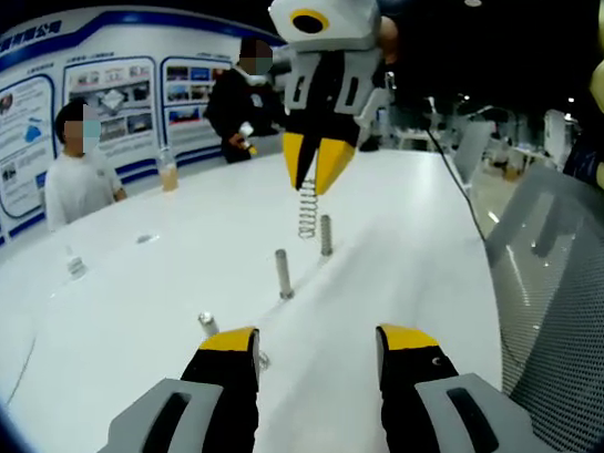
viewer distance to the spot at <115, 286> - 10.7 in
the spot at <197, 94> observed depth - 79.6 in
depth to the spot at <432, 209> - 18.2 in
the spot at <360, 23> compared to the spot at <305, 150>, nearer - The spot at <360, 23>
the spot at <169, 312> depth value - 9.2 in
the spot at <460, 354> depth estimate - 6.0 in
